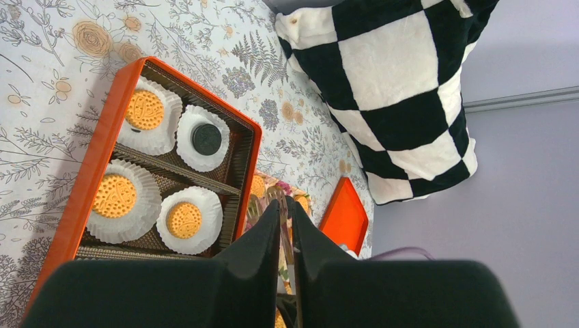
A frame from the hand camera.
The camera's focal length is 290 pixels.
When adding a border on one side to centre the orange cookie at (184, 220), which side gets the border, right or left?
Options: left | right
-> left
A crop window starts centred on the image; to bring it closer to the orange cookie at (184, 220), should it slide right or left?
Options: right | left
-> left
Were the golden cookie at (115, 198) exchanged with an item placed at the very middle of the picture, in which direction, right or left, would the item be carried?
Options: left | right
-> left
